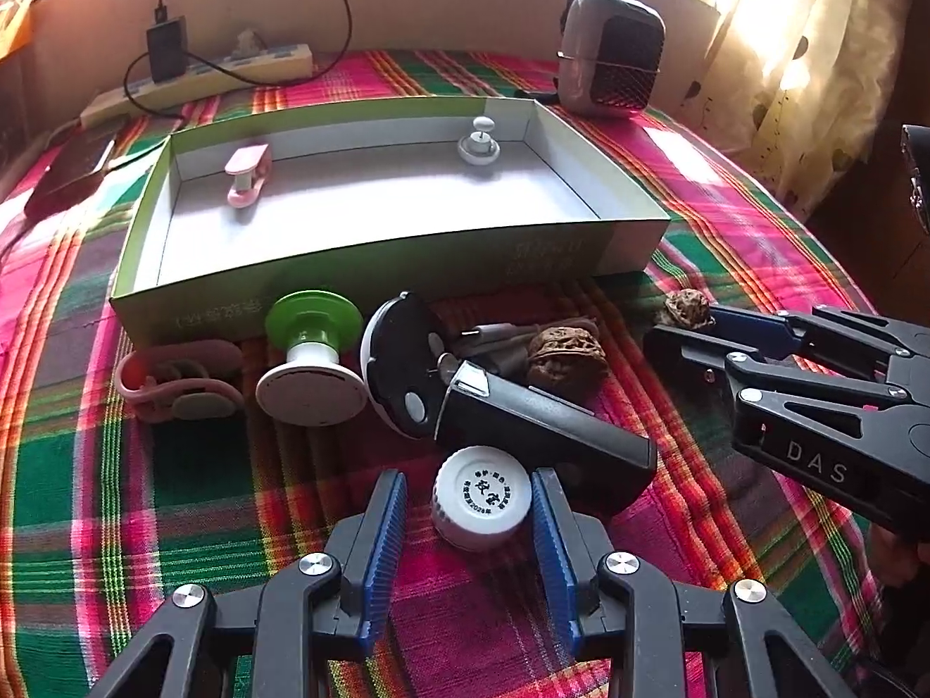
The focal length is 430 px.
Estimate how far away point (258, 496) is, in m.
0.119
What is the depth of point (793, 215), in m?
0.651
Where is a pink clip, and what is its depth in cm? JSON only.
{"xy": [248, 166], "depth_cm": 17.8}
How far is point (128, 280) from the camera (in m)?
0.123
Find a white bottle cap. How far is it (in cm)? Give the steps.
Position in the image: (484, 494)
Opposite edges: (481, 446), (481, 550)
Size in the image = 550 - 446 = 104 px
Physical size ≈ 2.9 cm
Distance from the camera = focal length · physical size / size in the image = 430 · 2.9 / 104 = 12.0 cm
